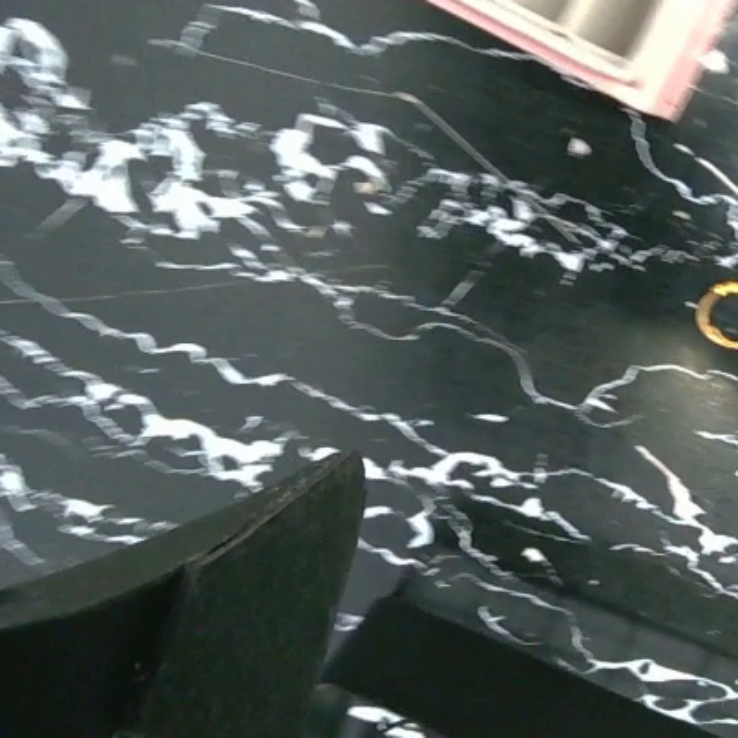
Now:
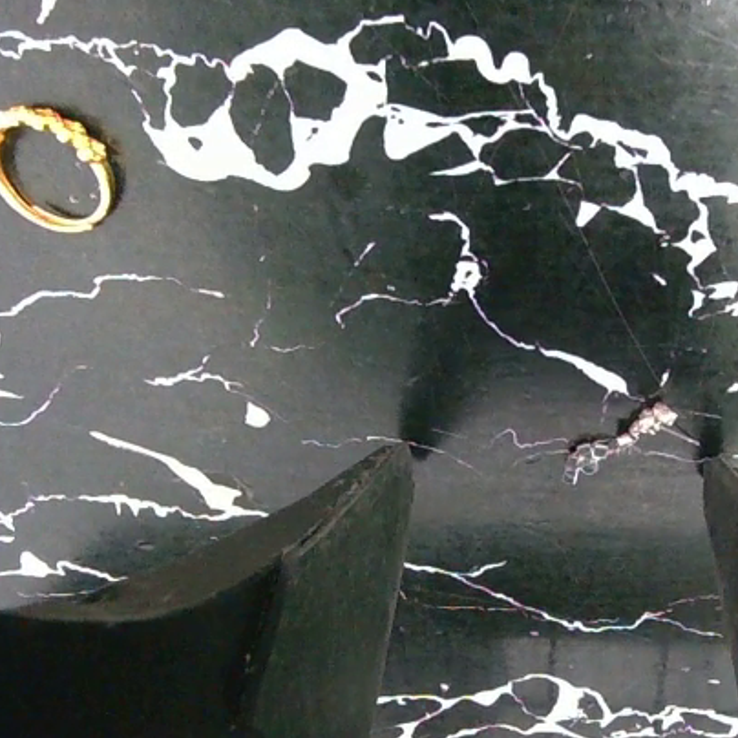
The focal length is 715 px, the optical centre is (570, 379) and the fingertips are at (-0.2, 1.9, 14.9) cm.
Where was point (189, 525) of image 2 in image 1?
[653, 519]
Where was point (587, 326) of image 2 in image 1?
out of view
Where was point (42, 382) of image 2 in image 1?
[633, 409]
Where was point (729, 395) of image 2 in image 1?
out of view
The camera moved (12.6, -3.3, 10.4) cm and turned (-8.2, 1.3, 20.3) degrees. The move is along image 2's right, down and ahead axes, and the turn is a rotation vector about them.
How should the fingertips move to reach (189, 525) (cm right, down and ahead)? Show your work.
Match in image 1: (653, 519)
Lens distortion: small
Without the rotation = (653, 519) rotated by (8.2, -1.3, -20.3) degrees = (661, 383)
Shift in x = 661 − 189 = 472 px
Pixels from centre = 661 − 570 = 91 px
Depth = (focal length × move right − pixels from centre × move ahead) ÷ shift = (715 × 12.6 − 91 × 10.4) ÷ 472 = (9009 − 946.4) ÷ 472 = 8062.6 ÷ 472 = 17.1 cm
Right of the camera = (x − centre x) × depth ÷ focal length = (189 − 570) × 17.1 ÷ 715 = -9.1 cm
Down from the camera = (y − centre y) × depth ÷ focal length = (525 − 379) × 17.1 ÷ 715 = 3.5 cm
Offset = (right, down, depth) − fingertips = (-9.1, 3.5, 17.1) − (-0.2, 1.9, 14.9) = (-8.9, 1.6, 2.2) cm
If I closed now, would that point be between the fingertips? no
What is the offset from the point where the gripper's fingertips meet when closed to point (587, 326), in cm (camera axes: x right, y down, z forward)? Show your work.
Match in image 1: out of view, so can't triangulate
Depth ≈ 13.8 cm
Right of the camera = (x − centre x) × depth ÷ focal length = (587 − 570) × 13.8 ÷ 715 = 0.3 cm
Down from the camera = (y − centre y) × depth ÷ focal length = (326 − 379) × 13.8 ÷ 715 = -1.0 cm
Offset = (right, down, depth) − fingertips = (0.3, -1.0, 13.8) − (-0.2, 1.9, 14.9) = (0.5, -2.9, -1.1) cm
If I closed now, would that point be between the fingertips? no
